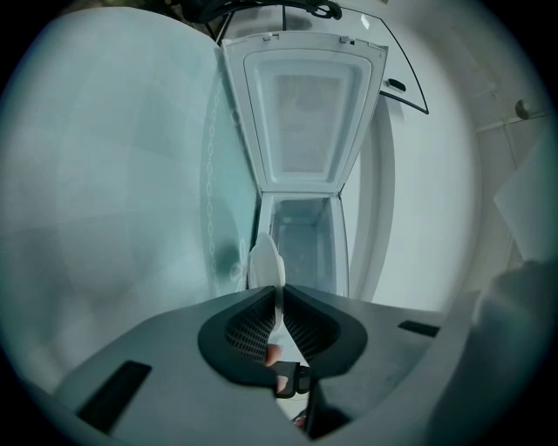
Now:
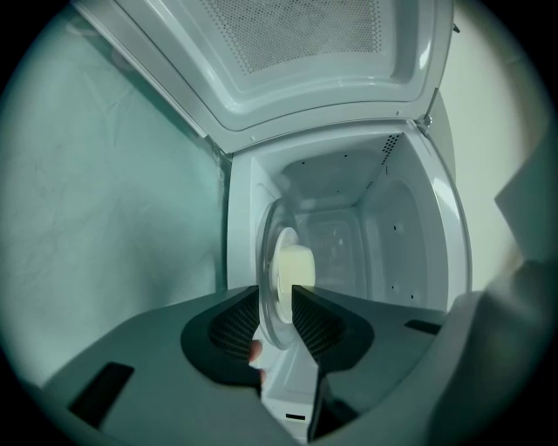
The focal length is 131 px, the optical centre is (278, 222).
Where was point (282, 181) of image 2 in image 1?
[279, 206]
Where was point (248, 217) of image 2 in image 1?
[268, 217]
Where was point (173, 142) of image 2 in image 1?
[250, 183]
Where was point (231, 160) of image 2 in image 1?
[263, 194]
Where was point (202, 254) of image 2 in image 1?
[250, 227]
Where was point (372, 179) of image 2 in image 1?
[320, 212]
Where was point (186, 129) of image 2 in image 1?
[252, 178]
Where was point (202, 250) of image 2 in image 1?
[250, 225]
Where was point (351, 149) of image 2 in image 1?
[310, 200]
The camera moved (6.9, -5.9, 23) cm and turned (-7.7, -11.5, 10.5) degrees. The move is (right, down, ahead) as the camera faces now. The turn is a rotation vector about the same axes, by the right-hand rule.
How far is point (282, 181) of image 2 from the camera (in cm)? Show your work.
In image 1: (279, 206)
Lens distortion: small
Without the rotation = (279, 206) rotated by (7.7, 11.5, -10.5) degrees = (301, 185)
Parallax in x = 301 − 282 = 19 px
Pixels from centre = 301 − 278 = 23 px
Depth = (focal length × move right − pixels from centre × move ahead) ÷ parallax = (131 × 6.9 − 23 × 23) ÷ 19 = (903.9 − 529) ÷ 19 = 374.9 ÷ 19 = 19.7 cm
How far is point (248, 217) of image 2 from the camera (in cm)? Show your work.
In image 1: (268, 217)
Lens distortion: small
Without the rotation = (268, 217) rotated by (7.7, 11.5, -10.5) degrees = (292, 199)
Parallax in x = 292 − 248 = 44 px
Pixels from centre = 292 − 278 = 14 px
Depth = (focal length × move right − pixels from centre × move ahead) ÷ parallax = (131 × 6.9 − 14 × 23) ÷ 44 = (903.9 − 322) ÷ 44 = 581.9 ÷ 44 = 13.2 cm
